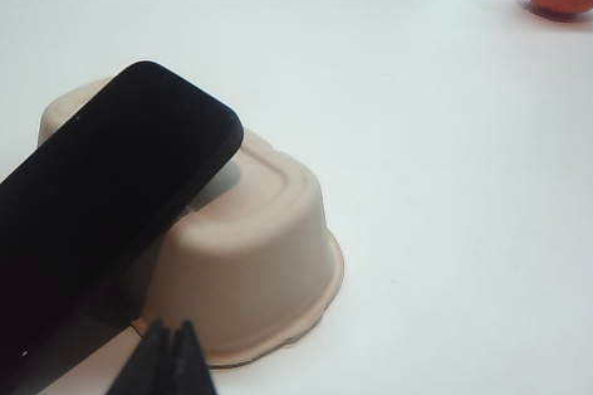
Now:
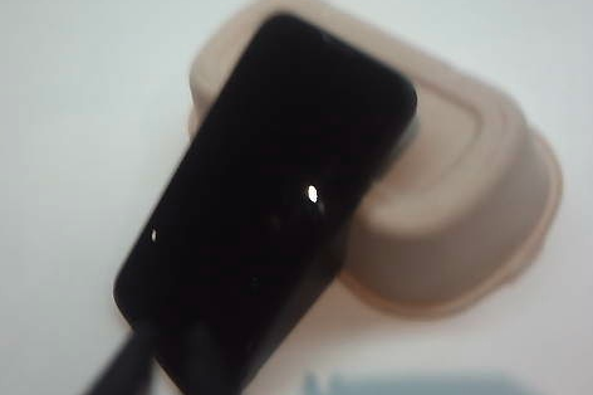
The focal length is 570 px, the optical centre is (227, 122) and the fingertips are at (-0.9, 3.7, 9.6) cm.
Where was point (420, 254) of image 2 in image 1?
[218, 280]
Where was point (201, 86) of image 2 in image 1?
[52, 119]
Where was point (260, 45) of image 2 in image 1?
[120, 82]
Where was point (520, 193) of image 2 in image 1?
[310, 252]
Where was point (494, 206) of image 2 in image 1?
[287, 250]
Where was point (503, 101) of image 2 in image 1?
[306, 170]
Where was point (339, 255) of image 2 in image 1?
[138, 301]
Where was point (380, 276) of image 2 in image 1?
[175, 308]
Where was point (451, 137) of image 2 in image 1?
[262, 189]
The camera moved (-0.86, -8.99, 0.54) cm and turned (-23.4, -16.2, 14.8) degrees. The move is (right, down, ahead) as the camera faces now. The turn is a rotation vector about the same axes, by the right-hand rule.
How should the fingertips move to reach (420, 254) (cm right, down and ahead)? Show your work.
In image 1: (218, 280)
Lens distortion: small
Corrected for the turn = (218, 280) rotated by (23.4, 16.2, -14.8) degrees = (393, 21)
Disparity in y = 21 − 254 = -233 px
Pixels from centre = 21 − 122 = -101 px
Depth = (focal length × move down − pixels from centre × move ahead) ÷ disparity = (570 × (-8.99) − (-101) × 0.54) ÷ (-233) = (-5124.3 − (-54.54)) ÷ (-233) = -5069.76 ÷ (-233) = 21.8 cm
Right of the camera = (x − centre x) × depth ÷ focal length = (420 − 227) × 21.8 ÷ 570 = 7.4 cm
Down from the camera = (y − centre y) × depth ÷ focal length = (254 − 122) × 21.8 ÷ 570 = 5.0 cm
From the fingertips = (right, down, depth) − fingertips = (7.4, 5.0, 21.8) − (-0.9, 3.7, 9.6) = (8.3, 1.3, 12.2) cm
If I closed now, would that point be between the fingertips? no
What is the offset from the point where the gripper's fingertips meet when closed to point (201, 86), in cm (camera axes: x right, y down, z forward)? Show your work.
In image 1: (52, 119)
Lens distortion: small
Corrected for the turn = (52, 119) rotated by (23.4, 16.2, -14.8) degrees = (186, -94)
Disparity in y = -94 − 86 = -180 px
Pixels from centre = -94 − 122 = -216 px
Depth = (focal length × move down − pixels from centre × move ahead) ÷ disparity = (570 × (-8.99) − (-216) × 0.54) ÷ (-180) = (-5124.3 − (-116.64)) ÷ (-180) = -5007.66 ÷ (-180) = 27.8 cm
Right of the camera = (x − centre x) × depth ÷ focal length = (201 − 227) × 27.8 ÷ 570 = -1.3 cm
Down from the camera = (y − centre y) × depth ÷ focal length = (86 − 122) × 27.8 ÷ 570 = -1.8 cm
From the fingertips = (right, down, depth) − fingertips = (-1.3, -1.8, 27.8) − (-0.9, 3.7, 9.6) = (-0.4, -5.5, 18.2) cm
If I closed now, would that point be between the fingertips? no
